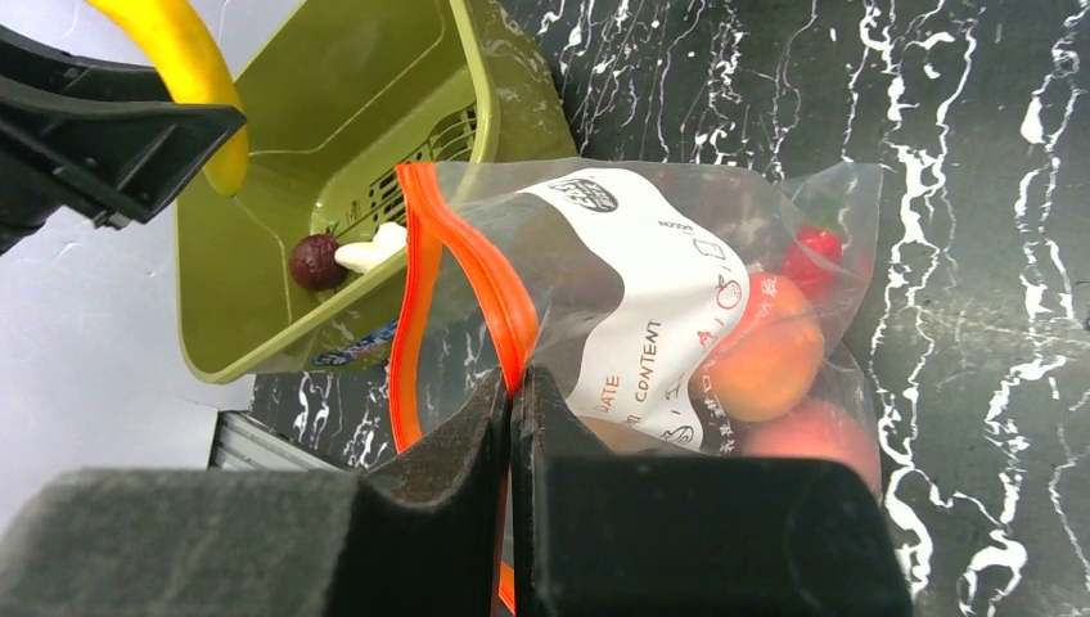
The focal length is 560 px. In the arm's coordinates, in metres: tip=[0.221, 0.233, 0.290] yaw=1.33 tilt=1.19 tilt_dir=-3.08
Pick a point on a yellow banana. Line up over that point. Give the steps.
Yellow banana: at (165, 26)
Spot straight below the gripper: (774, 409)
Offset right in the image: about -0.213 m
Offset up in the image: about 0.197 m
Image right, in the arm's axes = (cos(yaw), sin(yaw)) = (cos(1.33), sin(1.33)) = (0.238, 0.971)
Image up, in the arm's axes = (-sin(yaw), cos(yaw)) = (-0.971, 0.238)
Move = offset right * image right + offset up * image up = -0.213 * (0.238, 0.971) + 0.197 * (-0.971, 0.238) = (-0.242, -0.160) m
Target = tip + move = (0.221, 0.233) + (-0.242, -0.160) = (-0.021, 0.073) m
Distance to move = sqrt((-0.242)^2 + (-0.160)^2) = 0.290 m
Lined up already (within 0.02 m)? 0.290 >= 0.02, so no
